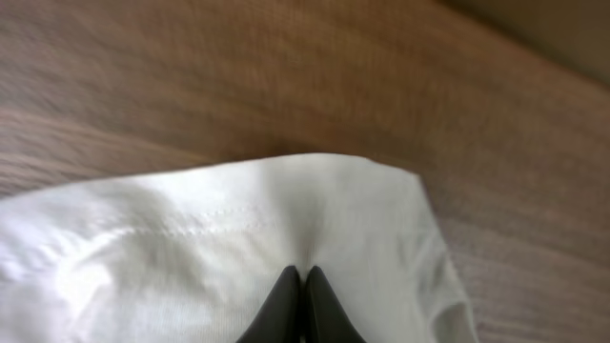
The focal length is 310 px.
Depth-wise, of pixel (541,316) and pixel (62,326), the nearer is pixel (62,326).
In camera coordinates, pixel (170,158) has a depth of 4.1 in.
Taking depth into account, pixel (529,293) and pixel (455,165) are 2.9 in apart.
